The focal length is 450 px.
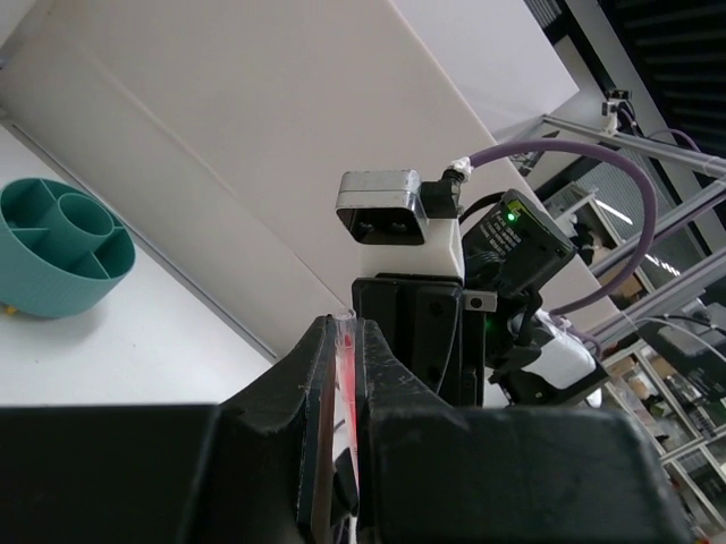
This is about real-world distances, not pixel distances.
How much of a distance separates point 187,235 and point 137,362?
29.3cm

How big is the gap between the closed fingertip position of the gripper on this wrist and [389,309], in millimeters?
82

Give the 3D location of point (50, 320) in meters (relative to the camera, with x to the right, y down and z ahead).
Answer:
(-0.371, 0.049, 0.515)

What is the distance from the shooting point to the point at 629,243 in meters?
0.98

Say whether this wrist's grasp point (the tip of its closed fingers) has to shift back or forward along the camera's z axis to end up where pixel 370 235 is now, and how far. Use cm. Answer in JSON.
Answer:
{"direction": "forward", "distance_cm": 9.3}

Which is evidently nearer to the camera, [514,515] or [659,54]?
[514,515]

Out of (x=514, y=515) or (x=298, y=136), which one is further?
(x=298, y=136)

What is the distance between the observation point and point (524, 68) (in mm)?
1786

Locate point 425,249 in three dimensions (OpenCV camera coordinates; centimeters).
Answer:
(3.2, -1.5, 23.9)

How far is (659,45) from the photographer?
3.10 metres

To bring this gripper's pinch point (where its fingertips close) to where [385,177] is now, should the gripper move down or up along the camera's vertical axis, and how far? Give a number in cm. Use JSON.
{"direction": "up", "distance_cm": 6.6}

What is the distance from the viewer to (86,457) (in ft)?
0.10

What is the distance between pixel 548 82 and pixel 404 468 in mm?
2156

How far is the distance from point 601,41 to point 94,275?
12.673ft

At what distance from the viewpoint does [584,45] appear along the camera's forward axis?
328.2 cm

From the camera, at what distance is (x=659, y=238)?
3.134ft

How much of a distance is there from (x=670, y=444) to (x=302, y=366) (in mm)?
5158

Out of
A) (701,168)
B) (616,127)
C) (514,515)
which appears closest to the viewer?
(514,515)

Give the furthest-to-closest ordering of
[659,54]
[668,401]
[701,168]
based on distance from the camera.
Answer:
1. [668,401]
2. [659,54]
3. [701,168]

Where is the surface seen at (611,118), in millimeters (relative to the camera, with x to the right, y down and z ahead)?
(775, -505, 1386)

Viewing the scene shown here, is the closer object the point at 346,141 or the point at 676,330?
the point at 346,141

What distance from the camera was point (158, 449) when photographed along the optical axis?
0.03 meters

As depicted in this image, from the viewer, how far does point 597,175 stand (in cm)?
365.3

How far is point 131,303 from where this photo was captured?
24.96 inches

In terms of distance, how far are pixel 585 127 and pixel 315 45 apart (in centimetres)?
124.3

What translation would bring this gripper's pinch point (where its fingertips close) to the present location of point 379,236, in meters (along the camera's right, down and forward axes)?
(0.013, -0.039, 0.092)

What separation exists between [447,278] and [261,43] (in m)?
0.60
